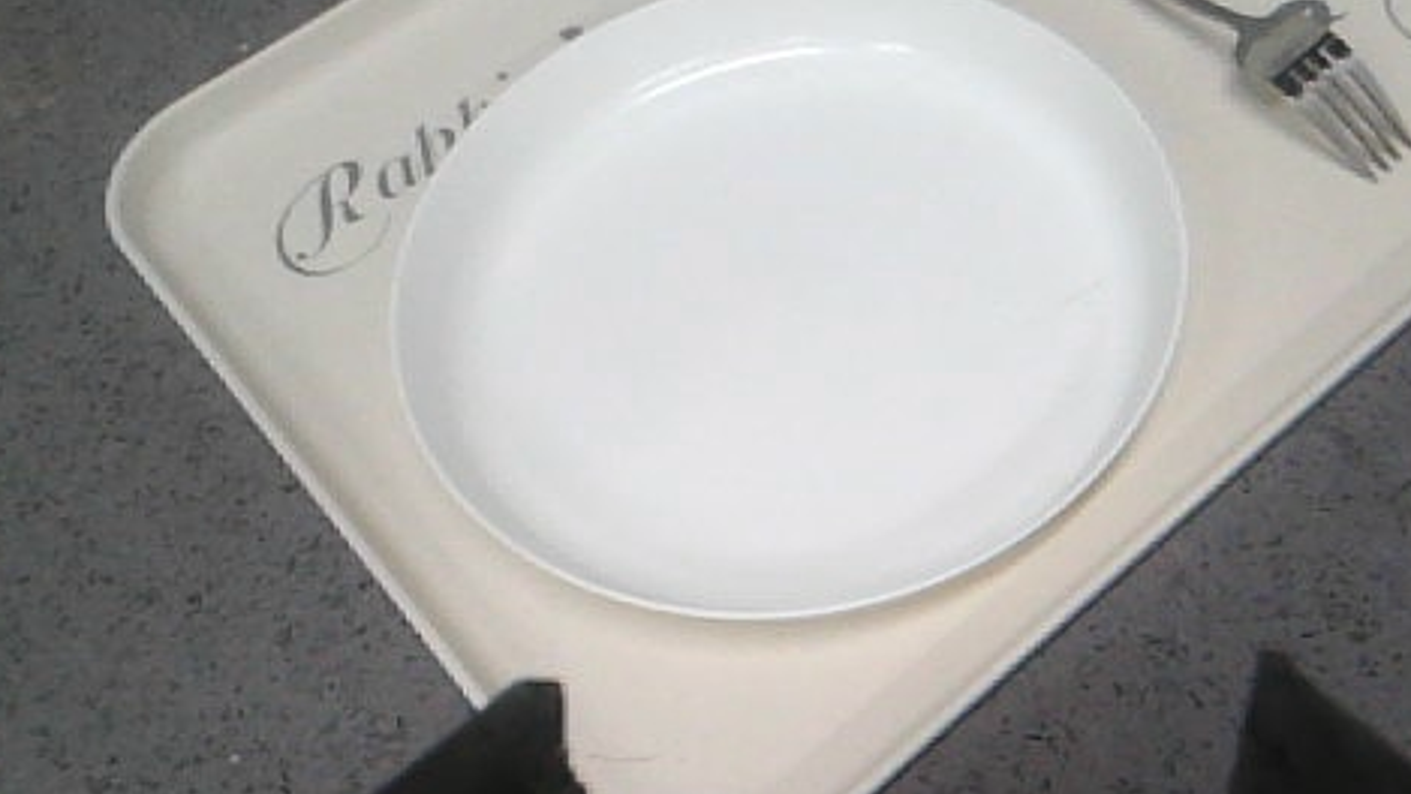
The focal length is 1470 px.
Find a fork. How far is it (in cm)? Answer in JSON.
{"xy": [1292, 49], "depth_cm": 37.7}
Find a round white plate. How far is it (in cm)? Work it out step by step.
Pixel: (789, 290)
Edges: (395, 294), (1183, 294)
Span in the image = 1183 - 395 = 788 px
Physical span ~ 18.3 cm
Depth = focal length * physical span / span in the image = 1470 * 18.3 / 788 = 34.1 cm
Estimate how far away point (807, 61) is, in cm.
39.1
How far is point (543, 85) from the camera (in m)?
0.375
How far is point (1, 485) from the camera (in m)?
0.350
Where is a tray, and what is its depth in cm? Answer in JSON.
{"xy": [729, 741], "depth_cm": 30.2}
